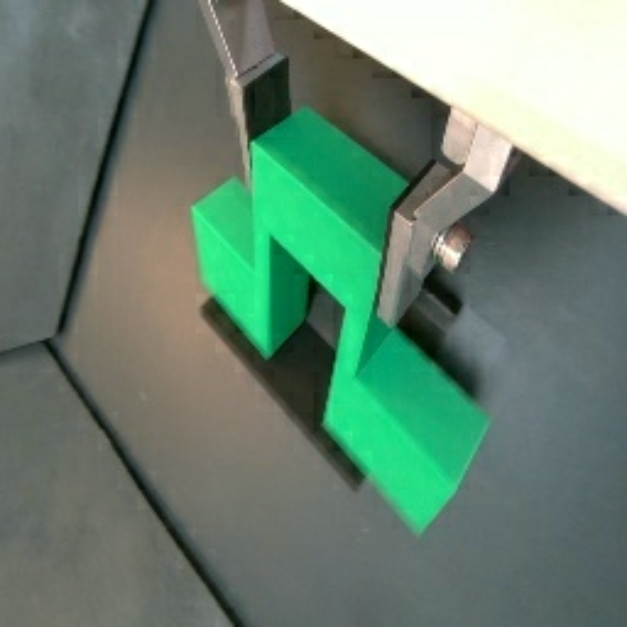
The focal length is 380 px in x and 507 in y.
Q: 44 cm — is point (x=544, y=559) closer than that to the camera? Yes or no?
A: Yes.
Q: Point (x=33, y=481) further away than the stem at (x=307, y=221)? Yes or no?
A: Yes.
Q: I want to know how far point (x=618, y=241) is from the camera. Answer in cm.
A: 17.2 cm.
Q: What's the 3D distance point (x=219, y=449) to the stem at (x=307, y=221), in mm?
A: 183 mm.
